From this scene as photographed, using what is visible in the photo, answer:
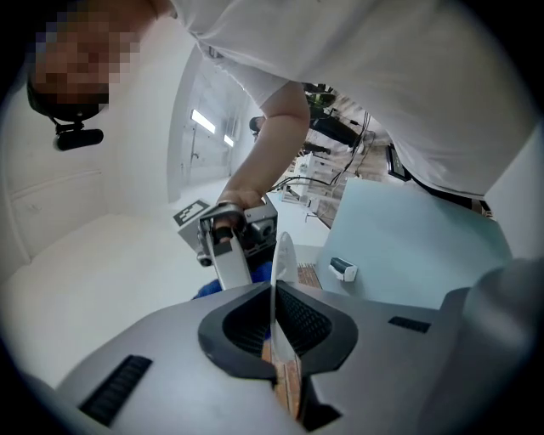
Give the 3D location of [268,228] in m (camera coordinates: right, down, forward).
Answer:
(-0.006, 0.014, 0.194)

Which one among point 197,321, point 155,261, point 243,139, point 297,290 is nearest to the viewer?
point 197,321

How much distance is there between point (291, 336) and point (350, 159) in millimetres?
2606

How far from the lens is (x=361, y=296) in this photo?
0.507 m

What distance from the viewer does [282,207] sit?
2.069 meters

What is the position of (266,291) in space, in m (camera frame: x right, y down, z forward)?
(-0.004, 0.057, 0.094)

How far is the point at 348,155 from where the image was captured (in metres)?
2.025

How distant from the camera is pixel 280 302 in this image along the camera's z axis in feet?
0.305

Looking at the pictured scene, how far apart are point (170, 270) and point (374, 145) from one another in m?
2.576

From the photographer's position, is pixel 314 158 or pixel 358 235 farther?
pixel 314 158

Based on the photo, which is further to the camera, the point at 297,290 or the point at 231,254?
the point at 231,254

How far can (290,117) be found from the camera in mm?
226

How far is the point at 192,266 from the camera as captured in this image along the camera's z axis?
657 mm

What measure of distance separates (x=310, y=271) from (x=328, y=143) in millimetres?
3135

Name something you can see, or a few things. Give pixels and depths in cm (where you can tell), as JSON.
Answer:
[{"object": "small white box", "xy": [342, 270], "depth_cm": 58.9}, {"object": "plate", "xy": [282, 262]}]

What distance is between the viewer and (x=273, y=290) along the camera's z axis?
0.098 meters

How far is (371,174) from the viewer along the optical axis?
1494mm

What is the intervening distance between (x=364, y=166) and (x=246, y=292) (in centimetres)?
228.0
